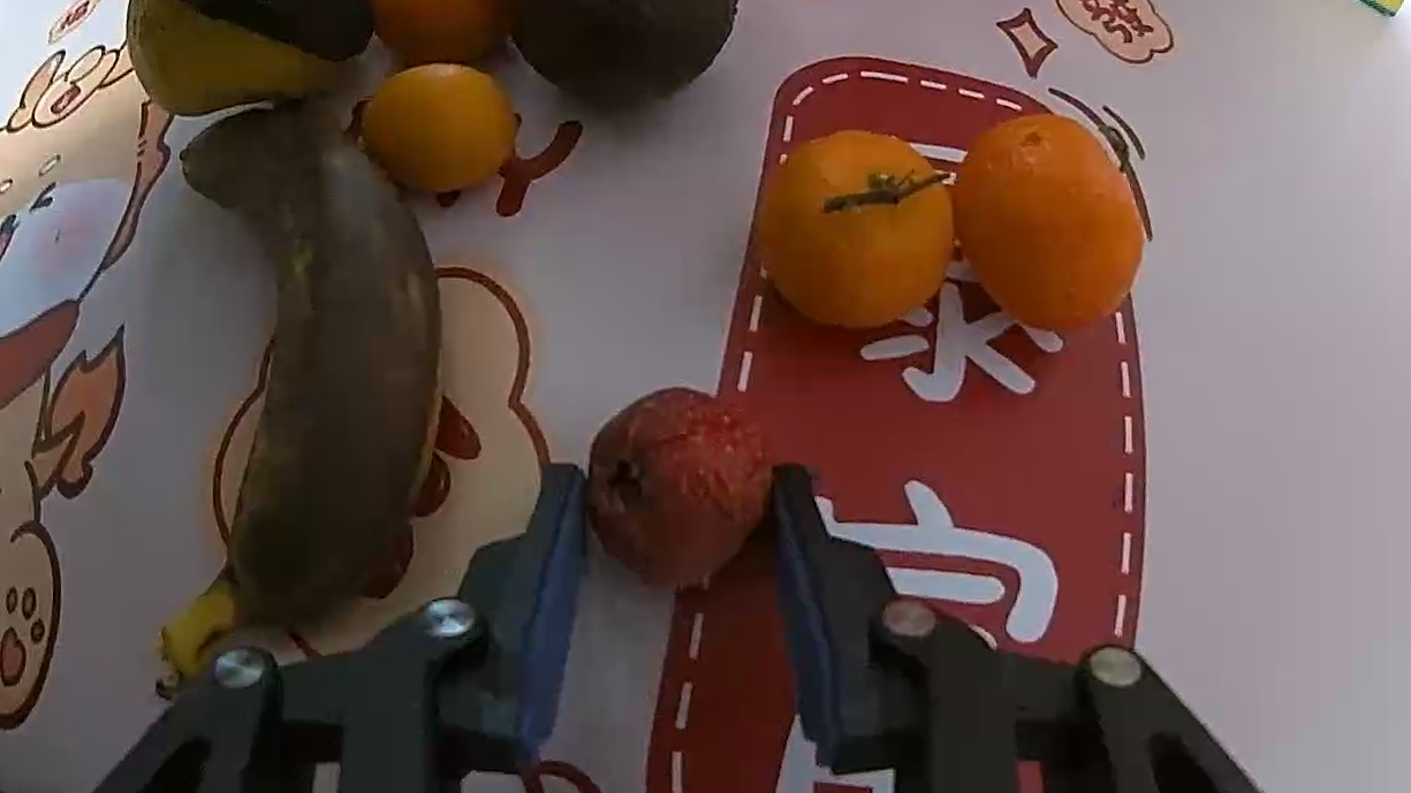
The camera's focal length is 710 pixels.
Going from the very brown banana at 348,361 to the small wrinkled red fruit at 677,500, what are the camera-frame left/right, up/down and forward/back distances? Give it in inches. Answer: 2.3 inches to the right, 0.8 inches down, 0.4 inches back
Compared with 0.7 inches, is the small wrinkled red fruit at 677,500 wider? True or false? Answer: true
